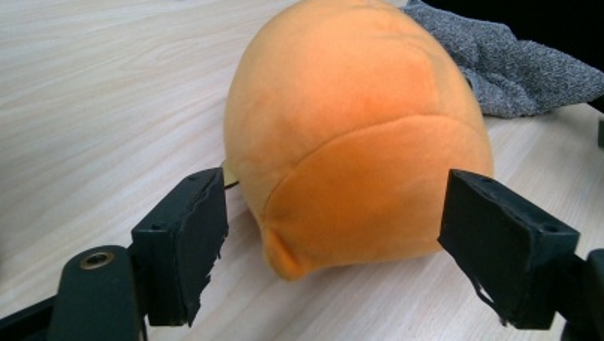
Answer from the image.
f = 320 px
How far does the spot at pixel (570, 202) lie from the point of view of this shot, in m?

0.240

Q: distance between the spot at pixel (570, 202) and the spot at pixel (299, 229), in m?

0.234

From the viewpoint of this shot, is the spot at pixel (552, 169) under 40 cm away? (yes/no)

yes

